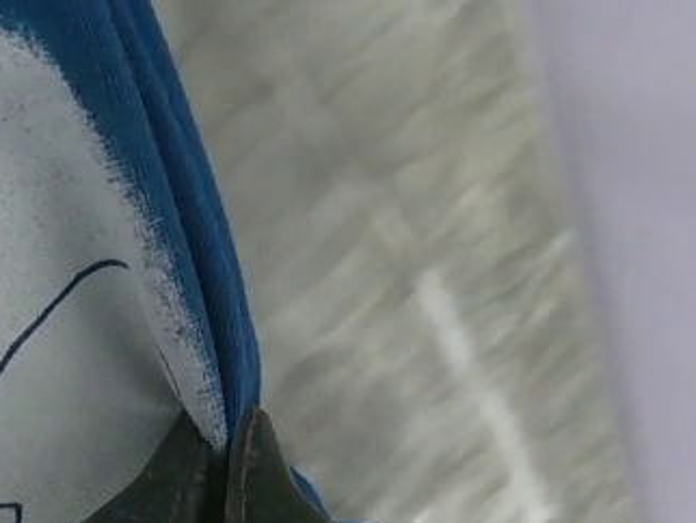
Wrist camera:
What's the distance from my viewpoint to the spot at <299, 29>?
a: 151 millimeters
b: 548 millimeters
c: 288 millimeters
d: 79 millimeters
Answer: a
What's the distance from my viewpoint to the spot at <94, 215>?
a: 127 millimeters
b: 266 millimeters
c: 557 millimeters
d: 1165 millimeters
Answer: a
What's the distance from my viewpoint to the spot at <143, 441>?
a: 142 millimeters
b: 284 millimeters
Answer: a
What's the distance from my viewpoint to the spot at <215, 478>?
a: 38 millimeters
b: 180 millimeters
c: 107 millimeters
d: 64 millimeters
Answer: c
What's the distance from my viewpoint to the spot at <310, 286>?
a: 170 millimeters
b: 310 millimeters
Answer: a
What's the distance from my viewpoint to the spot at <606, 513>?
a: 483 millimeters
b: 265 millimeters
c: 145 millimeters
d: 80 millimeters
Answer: b
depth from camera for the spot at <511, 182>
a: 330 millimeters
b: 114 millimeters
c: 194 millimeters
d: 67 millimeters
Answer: c
